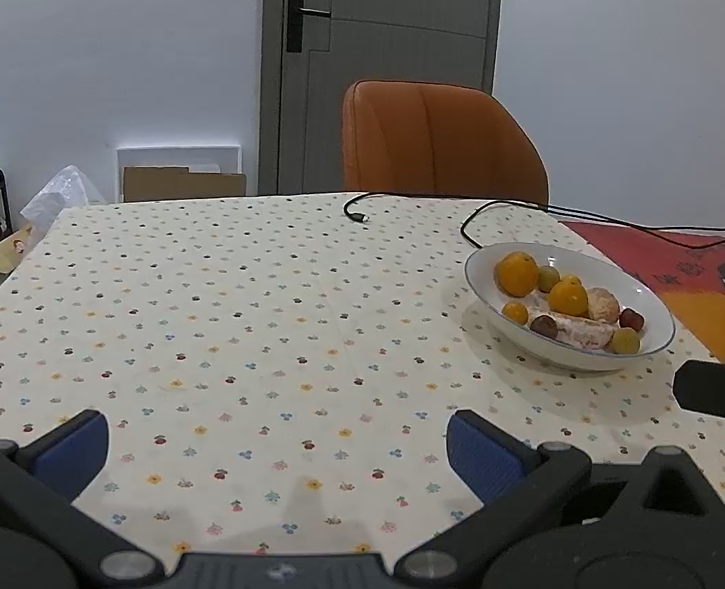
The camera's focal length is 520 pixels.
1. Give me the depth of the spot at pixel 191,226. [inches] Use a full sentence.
The range from the camera to the spot at pixel 191,226 is 22.9 inches.
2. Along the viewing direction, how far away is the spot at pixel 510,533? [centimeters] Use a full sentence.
The distance between the lens and the spot at pixel 510,533 is 7.0 centimeters.
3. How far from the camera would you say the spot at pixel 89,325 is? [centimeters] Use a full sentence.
The spot at pixel 89,325 lies at roughly 38.0 centimeters from the camera.
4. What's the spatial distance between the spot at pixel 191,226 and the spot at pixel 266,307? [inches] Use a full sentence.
Taking depth into account, the spot at pixel 191,226 and the spot at pixel 266,307 are 8.3 inches apart.
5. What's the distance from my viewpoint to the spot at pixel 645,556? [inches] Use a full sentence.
The spot at pixel 645,556 appears at a camera distance of 2.3 inches.
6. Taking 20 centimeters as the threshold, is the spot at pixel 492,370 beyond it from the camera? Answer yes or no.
Yes.
